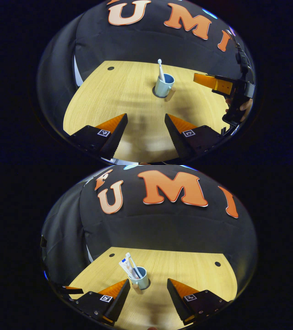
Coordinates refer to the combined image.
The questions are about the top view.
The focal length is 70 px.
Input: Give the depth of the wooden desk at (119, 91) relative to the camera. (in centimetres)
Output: 30.7 cm
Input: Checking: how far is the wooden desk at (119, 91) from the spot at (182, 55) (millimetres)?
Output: 464 mm
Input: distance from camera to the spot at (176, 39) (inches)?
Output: 13.5 in
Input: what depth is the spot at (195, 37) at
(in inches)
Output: 11.7 in
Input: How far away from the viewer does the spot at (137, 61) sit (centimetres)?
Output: 49.2 cm
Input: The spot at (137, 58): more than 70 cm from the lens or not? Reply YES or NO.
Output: NO
